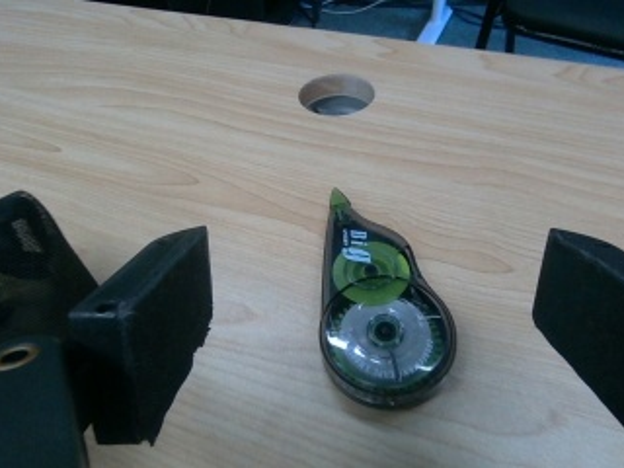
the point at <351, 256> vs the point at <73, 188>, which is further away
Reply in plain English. That's the point at <73, 188>.
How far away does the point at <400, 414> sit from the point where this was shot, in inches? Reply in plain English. Roughly 5.7 in.
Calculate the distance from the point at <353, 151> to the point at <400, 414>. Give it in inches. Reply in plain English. Just about 5.7 in.
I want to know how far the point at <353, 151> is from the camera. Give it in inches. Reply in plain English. It's roughly 9.4 in from the lens.
